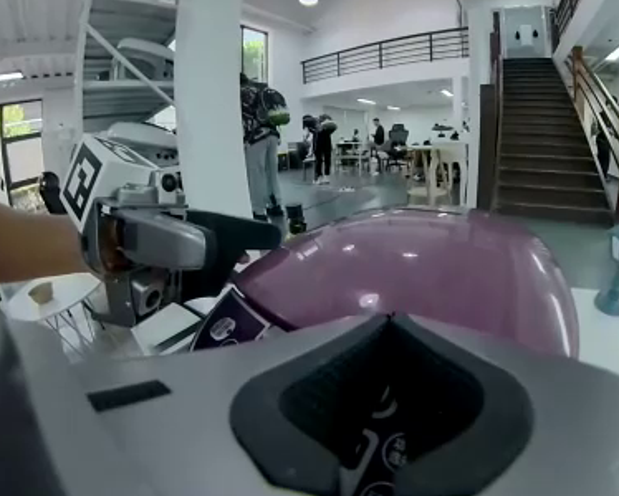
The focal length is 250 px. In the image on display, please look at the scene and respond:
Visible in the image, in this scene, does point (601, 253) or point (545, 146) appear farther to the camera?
point (545, 146)

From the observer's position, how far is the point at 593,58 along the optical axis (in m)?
1.560

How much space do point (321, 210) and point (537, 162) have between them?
2.802 meters

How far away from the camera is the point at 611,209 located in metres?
1.190

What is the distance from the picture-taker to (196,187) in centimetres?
118.3

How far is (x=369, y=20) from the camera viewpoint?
518.5 centimetres

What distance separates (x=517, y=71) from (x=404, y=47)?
322.0 cm

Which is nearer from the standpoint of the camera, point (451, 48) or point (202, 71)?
point (202, 71)

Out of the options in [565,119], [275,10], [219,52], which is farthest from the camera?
[275,10]

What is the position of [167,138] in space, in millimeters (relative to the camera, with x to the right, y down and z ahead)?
(-778, -530, 1246)

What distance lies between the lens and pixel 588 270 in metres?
0.978

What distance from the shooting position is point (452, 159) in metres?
2.067

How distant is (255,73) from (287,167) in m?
3.053

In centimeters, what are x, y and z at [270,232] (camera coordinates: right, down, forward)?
(-3.8, -1.5, 25.2)

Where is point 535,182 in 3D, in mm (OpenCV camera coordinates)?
(2362, -610, 1864)

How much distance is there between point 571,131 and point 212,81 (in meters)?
3.945

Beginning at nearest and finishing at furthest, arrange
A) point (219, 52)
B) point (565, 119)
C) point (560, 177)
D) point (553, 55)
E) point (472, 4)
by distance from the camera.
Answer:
point (219, 52) < point (560, 177) < point (565, 119) < point (553, 55) < point (472, 4)

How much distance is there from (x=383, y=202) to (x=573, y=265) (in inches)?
96.17

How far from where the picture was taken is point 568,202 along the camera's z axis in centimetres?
155.5

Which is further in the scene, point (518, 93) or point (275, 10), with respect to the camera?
point (275, 10)

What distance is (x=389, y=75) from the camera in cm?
543.5

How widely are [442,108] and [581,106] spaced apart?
4.439 metres

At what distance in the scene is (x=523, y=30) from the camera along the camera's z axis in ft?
11.575
